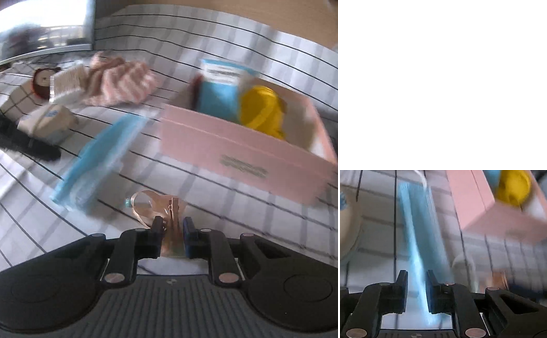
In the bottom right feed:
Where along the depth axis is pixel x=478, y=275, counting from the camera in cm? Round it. I'd estimate 26 centimeters.
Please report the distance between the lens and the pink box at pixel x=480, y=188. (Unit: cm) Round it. Estimated at 25 centimeters.
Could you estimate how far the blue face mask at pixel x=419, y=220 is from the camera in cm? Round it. Its depth is about 23 centimeters.
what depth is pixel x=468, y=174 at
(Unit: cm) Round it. Roughly 27 centimeters from the viewpoint.
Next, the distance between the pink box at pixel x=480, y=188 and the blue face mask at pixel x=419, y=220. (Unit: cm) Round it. approx 9 centimeters
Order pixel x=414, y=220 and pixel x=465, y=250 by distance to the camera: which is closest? Pixel x=414, y=220 is closer to the camera.
